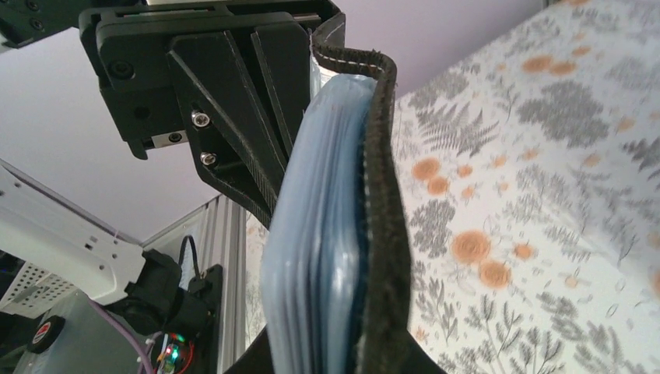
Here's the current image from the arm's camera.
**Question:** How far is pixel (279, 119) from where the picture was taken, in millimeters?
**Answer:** 110 mm

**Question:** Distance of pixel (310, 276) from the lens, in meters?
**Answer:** 0.05 m

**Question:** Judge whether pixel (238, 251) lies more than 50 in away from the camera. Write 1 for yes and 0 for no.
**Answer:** 0

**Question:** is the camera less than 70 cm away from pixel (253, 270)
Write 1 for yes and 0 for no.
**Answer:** 1

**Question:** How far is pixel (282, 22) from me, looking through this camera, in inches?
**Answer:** 5 in

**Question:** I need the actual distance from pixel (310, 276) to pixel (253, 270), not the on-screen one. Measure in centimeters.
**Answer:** 51 cm

